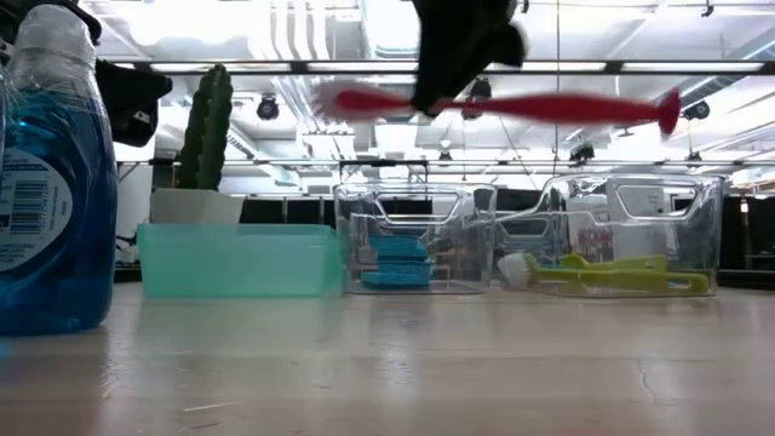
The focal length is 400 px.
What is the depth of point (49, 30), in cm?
34.7
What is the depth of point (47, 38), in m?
0.348
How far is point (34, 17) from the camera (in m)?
0.343
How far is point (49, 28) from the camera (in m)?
0.346
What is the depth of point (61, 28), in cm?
35.6
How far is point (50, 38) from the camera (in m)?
0.350
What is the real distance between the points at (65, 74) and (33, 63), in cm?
2.1
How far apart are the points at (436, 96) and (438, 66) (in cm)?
2.1
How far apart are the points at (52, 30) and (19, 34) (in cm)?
2.5
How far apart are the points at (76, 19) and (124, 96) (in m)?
0.101
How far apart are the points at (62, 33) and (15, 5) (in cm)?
7.4
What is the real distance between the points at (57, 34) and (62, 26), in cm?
0.9
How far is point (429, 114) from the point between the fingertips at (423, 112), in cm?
0.5
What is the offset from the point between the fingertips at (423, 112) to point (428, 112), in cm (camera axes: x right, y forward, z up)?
0.3, -0.7, -0.2
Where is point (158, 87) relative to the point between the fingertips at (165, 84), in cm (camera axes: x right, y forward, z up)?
-0.3, -0.6, -0.5
